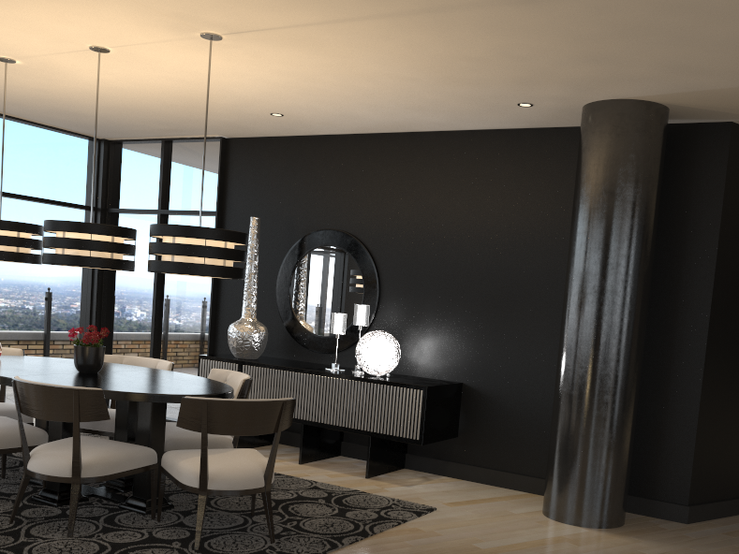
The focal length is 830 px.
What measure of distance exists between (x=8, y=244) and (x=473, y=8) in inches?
132

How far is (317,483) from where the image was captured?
5827 mm

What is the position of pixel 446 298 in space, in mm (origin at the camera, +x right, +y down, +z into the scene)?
(612, 169, 6586)

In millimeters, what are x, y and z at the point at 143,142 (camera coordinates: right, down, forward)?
(-2219, -1307, 8444)

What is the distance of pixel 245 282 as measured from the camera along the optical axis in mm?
7138

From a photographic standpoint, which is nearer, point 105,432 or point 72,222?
point 72,222

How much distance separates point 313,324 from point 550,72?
324 centimetres

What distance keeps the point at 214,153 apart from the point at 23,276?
2138 mm

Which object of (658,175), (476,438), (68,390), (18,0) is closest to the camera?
(68,390)

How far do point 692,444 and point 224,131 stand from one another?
15.6ft

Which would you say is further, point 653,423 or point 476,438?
point 476,438

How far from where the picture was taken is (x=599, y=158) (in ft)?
17.4

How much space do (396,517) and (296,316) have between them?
2.69 m

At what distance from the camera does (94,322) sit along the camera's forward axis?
336 inches

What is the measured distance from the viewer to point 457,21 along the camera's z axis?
4.15 m

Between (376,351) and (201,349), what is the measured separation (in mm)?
2352

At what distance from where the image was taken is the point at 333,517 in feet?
16.2

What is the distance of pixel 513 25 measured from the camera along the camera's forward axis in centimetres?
413

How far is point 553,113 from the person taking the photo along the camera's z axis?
582 centimetres

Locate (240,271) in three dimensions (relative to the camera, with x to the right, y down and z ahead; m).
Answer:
(-0.72, -0.02, 4.65)

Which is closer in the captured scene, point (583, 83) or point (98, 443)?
point (98, 443)

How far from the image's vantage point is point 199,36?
15.8 ft

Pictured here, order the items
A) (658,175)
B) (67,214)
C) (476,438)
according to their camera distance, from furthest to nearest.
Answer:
(67,214)
(476,438)
(658,175)
